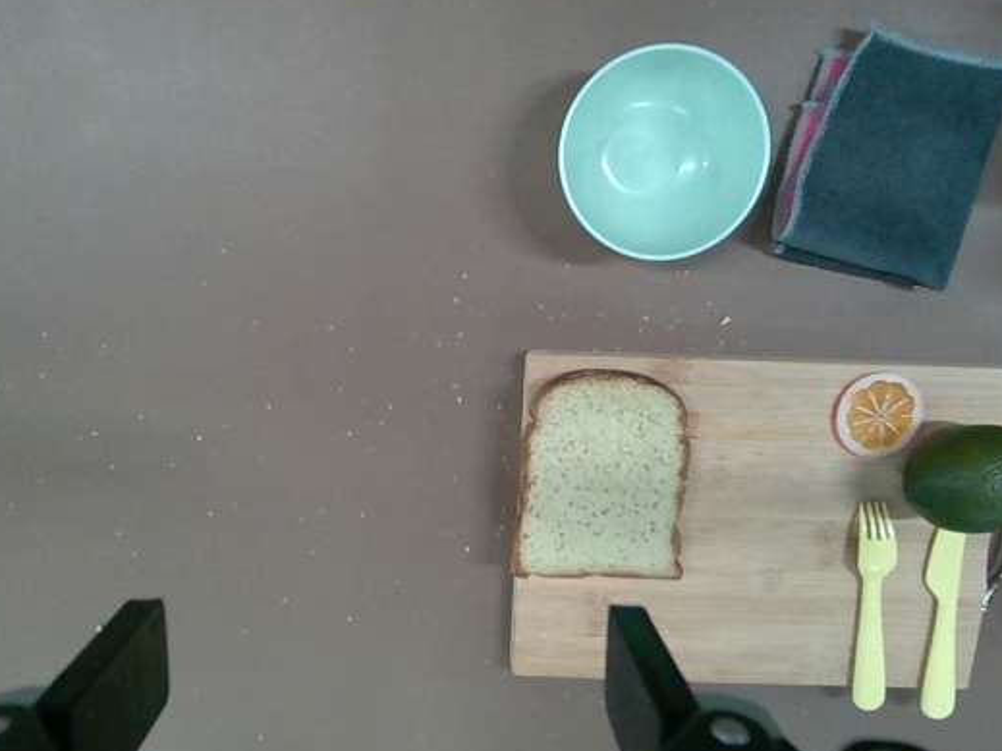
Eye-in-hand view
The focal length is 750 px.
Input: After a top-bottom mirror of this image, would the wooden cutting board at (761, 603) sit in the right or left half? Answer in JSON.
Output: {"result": "right"}
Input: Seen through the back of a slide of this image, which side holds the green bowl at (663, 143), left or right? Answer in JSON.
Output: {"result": "left"}
